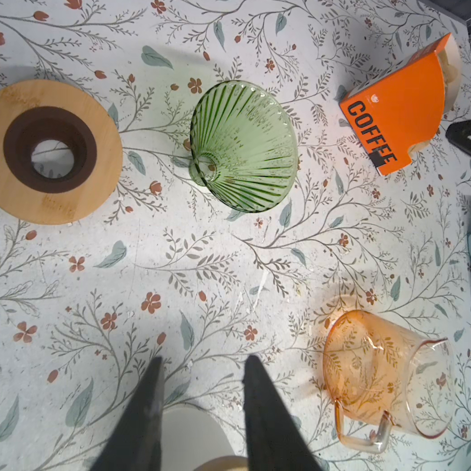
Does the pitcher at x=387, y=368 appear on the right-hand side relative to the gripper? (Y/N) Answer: Y
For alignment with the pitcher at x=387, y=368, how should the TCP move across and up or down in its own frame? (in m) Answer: right 0.183 m; down 0.182 m
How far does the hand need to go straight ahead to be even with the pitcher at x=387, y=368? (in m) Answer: 0.133 m
